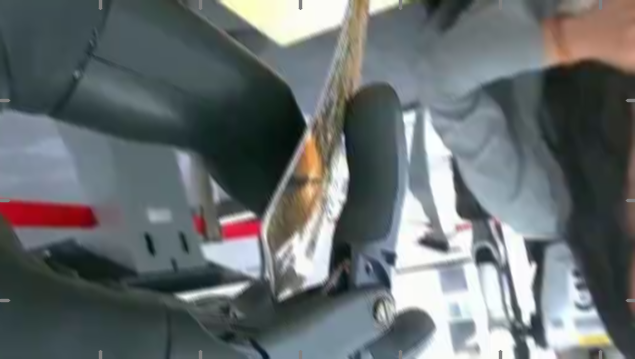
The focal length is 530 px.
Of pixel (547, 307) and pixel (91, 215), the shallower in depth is pixel (91, 215).
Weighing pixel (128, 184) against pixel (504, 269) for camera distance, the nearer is pixel (128, 184).
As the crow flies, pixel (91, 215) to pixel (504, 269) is 1.39 m.
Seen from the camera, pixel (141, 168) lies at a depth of 1.14 m.
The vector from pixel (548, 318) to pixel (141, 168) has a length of 1.33 m.
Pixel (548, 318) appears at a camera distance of 1.67 m.
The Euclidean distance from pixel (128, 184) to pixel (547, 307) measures 1.33 m.
